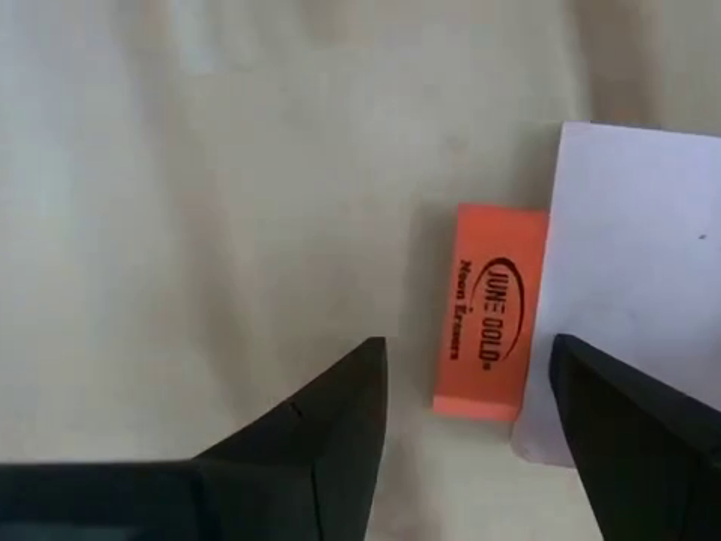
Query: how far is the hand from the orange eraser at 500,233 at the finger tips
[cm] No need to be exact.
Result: 3 centimetres.
